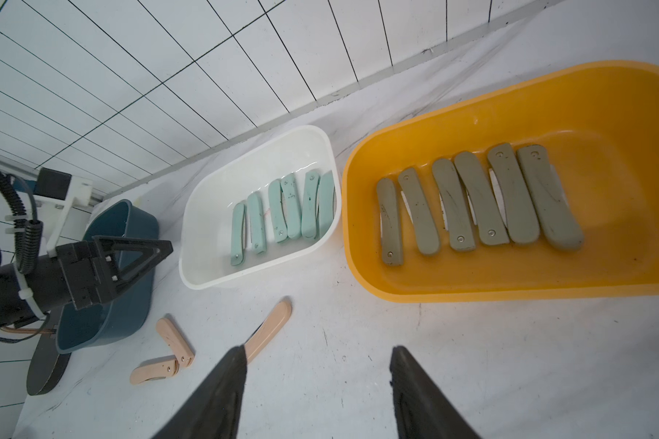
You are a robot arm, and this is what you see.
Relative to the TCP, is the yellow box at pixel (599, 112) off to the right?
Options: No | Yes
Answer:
Yes
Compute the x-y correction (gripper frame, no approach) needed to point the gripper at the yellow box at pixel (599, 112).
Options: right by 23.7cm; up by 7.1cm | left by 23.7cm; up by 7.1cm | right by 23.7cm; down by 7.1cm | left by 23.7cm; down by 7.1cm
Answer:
right by 23.7cm; up by 7.1cm
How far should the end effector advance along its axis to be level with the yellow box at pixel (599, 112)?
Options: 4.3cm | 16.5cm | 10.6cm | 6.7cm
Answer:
16.5cm
